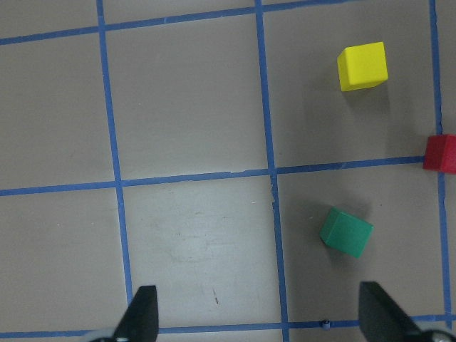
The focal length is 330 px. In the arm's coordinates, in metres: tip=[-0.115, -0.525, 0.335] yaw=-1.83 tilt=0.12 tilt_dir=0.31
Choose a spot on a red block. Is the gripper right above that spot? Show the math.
Red block: pixel (440, 149)
Where the gripper would land: (255, 208)
Offset right in the picture ≈ 0.246 m
Offset up in the picture ≈ 0.080 m
Picture right, in the arm's axes = (cos(yaw), sin(yaw)) = (cos(-1.83), sin(-1.83)) = (-0.256, -0.967)
Picture up, in the arm's axes = (-sin(yaw), cos(yaw)) = (0.967, -0.256)
Move = offset right × picture right + offset up × picture up = 0.246 × (-0.256, -0.967) + 0.080 × (0.967, -0.256) = (0.014, -0.258) m
Goal = tip + move = (-0.115, -0.525) + (0.014, -0.258) = (-0.101, -0.783) m
Length of the move = √(0.014² + (-0.258)²) = 0.258 m
Lined up (within 0.02 m)? 0.258 ≥ 0.02, so no
